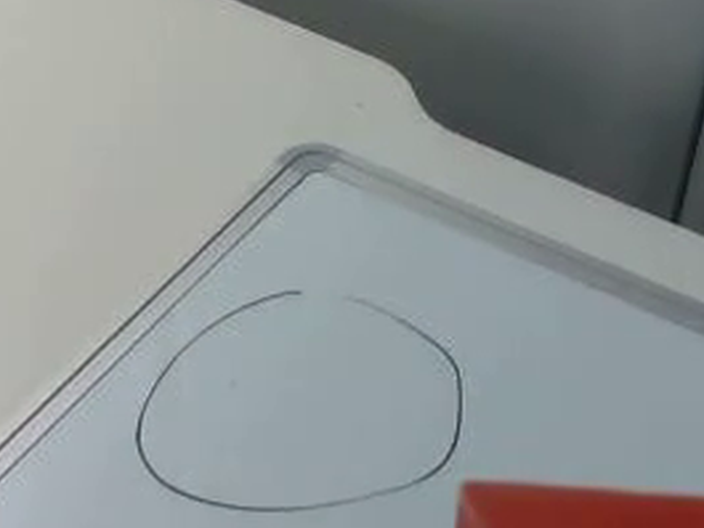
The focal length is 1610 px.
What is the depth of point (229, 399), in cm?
67.5
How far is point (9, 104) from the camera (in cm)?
82.4
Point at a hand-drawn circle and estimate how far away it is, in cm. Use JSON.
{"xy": [296, 399], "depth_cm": 67.4}
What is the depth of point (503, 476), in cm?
64.3
